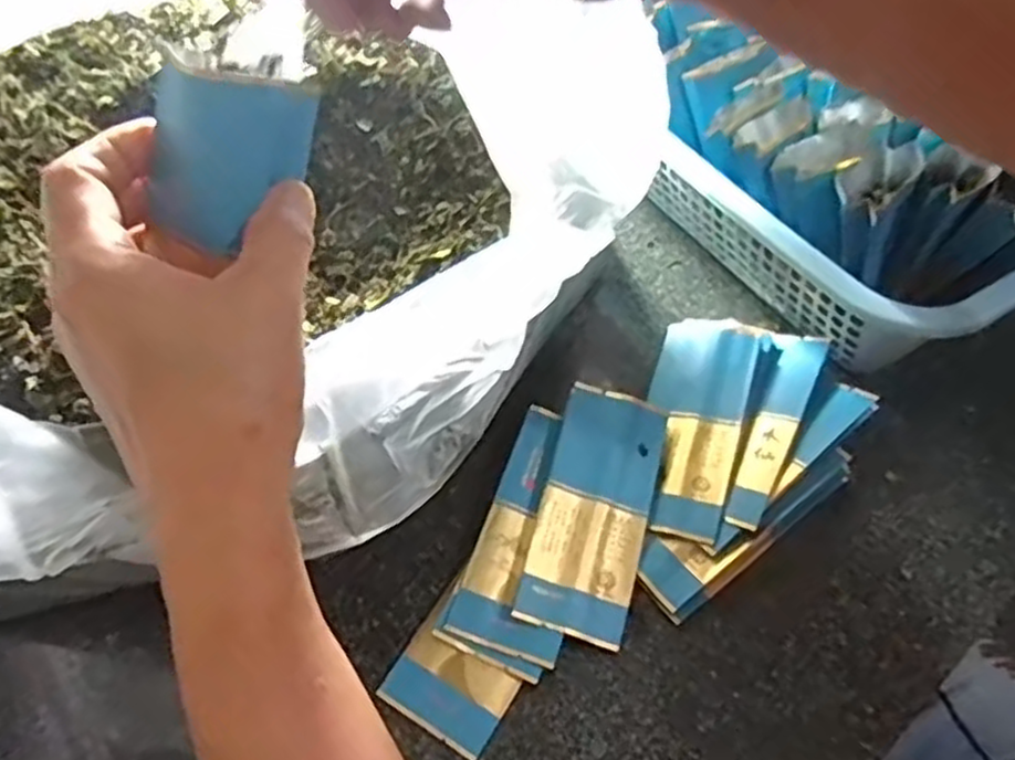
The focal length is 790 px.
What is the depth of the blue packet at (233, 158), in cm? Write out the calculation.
Endpoints: (248, 76), (215, 255)
Actual size ≈ 6.4 cm
Size in the image = √((248 − 215)² + (255 − 76)²) = 182 px
Distance = focal length × actual size / size in the image = 790 × 6.4 / 182 = 27.8 cm
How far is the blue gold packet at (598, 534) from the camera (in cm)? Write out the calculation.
Endpoints: (626, 396), (564, 633)
Actual size ≈ 12.6 cm
Size in the image = √((626 − 564)² + (633 − 396)²) = 245 px
Distance = focal length × actual size / size in the image = 790 × 12.6 / 245 = 40.6 cm
